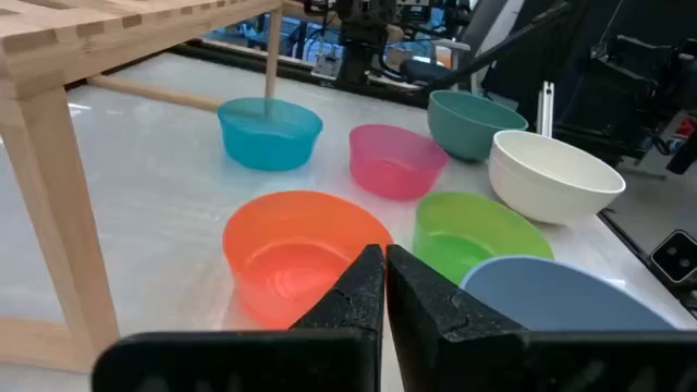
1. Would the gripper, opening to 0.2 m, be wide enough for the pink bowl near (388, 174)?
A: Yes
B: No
A
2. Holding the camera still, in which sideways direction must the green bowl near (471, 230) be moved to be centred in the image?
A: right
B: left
B
